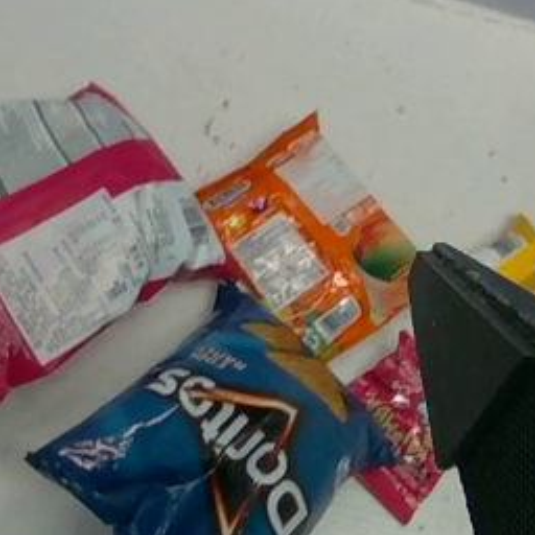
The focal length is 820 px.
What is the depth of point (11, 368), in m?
0.464
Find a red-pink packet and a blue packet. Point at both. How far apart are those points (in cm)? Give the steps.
Red-pink packet: at (391, 393), depth ≈ 58.1 cm
Blue packet: at (214, 462), depth ≈ 43.2 cm
Offset in the image plane ≈ 12.7 cm
Depth offset = 58.1 - 43.2 = 14.9 cm
Distance = √(offset in the image plane² + depth offset²) = √(12.7² + 14.9²) = 19.6 cm
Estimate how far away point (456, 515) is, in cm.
55.7
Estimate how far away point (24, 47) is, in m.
0.677
